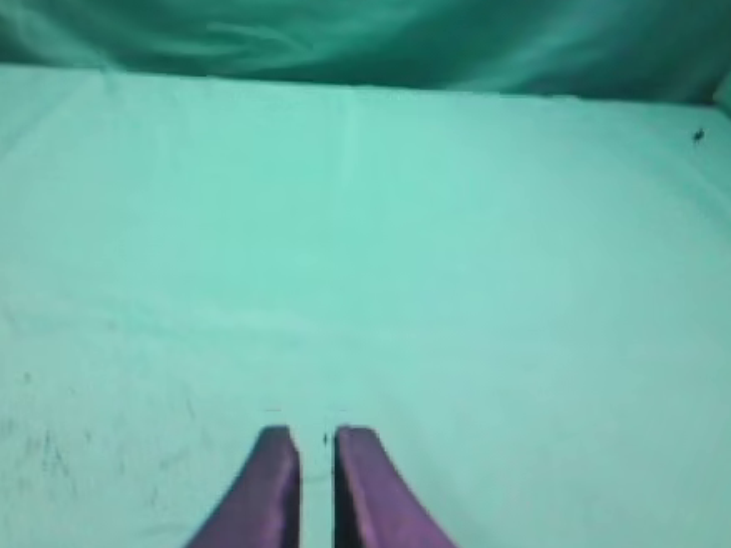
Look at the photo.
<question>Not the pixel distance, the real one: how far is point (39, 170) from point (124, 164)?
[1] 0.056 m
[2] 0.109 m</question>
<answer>1</answer>
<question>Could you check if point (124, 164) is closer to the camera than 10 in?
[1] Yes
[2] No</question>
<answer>2</answer>
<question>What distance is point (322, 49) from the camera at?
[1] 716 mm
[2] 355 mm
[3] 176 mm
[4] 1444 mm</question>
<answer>1</answer>
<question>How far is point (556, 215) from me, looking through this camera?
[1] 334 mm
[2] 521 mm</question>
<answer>2</answer>
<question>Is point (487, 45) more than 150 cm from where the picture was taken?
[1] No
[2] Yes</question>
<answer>1</answer>
